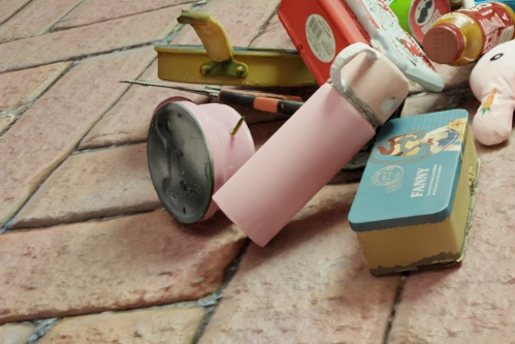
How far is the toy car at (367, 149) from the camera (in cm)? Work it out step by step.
Opposite edges: (404, 105), (344, 171)
True size across the view ~ 9.1 cm
Size in the image = sqrt((404 - 344)**2 + (171 - 105)**2) = 89 px
Focal length ~ 950 px
Depth = focal length * true size / size in the image = 950 * 9.1 / 89 = 97.1 cm
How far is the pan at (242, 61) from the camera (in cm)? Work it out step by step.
Opposite edges: (154, 49), (303, 60)
True size across the view ~ 16.2 cm
Size in the image = sqrt((303 - 154)**2 + (60 - 49)**2) = 149 px
Depth = focal length * true size / size in the image = 950 * 16.2 / 149 = 103.3 cm
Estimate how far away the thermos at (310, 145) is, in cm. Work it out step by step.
Opposite edges: (388, 58), (238, 228)
True size across the view ~ 20.2 cm
Size in the image = sqrt((388 - 238)**2 + (228 - 58)**2) = 227 px
Depth = focal length * true size / size in the image = 950 * 20.2 / 227 = 84.5 cm
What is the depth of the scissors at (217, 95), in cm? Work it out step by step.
Opposite edges: (121, 82), (300, 107)
True size across the view ~ 18.3 cm
Size in the image = sqrt((300 - 121)**2 + (107 - 82)**2) = 181 px
Depth = focal length * true size / size in the image = 950 * 18.3 / 181 = 96.0 cm
